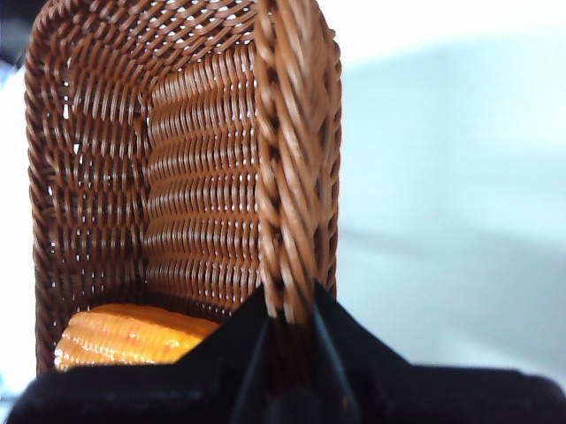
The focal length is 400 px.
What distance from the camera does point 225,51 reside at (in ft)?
0.68

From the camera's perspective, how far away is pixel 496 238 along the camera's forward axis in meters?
0.24

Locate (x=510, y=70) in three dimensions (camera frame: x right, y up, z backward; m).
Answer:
(0.146, 0.093, -0.265)

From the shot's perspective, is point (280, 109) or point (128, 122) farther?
point (128, 122)

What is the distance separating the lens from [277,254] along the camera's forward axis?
107 millimetres

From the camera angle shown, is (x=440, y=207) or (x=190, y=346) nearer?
(x=190, y=346)

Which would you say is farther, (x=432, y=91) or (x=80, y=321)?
(x=432, y=91)

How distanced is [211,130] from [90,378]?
0.565ft

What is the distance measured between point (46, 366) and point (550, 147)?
30.4cm

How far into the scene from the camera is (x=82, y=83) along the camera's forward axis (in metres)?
0.23

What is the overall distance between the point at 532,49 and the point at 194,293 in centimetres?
26.3

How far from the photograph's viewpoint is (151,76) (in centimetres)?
23.8

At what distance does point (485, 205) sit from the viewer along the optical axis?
9.79 inches

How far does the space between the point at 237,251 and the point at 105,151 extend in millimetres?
105

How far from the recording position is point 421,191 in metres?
0.27

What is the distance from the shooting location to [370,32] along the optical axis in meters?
0.34

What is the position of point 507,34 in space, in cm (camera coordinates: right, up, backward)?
(14.8, 12.0, -27.3)

